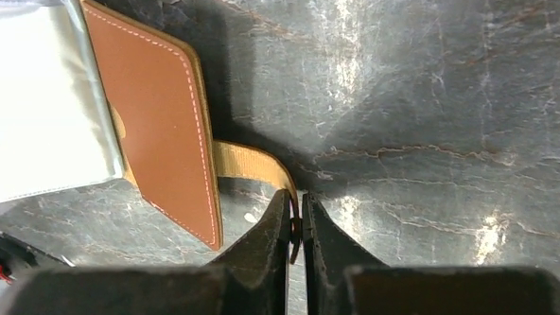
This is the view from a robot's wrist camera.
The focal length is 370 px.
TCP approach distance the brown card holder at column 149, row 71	2.7 cm
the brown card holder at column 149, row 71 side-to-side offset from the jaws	Left 5.2 cm
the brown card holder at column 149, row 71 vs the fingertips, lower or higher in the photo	Higher
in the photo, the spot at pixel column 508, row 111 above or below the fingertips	Above
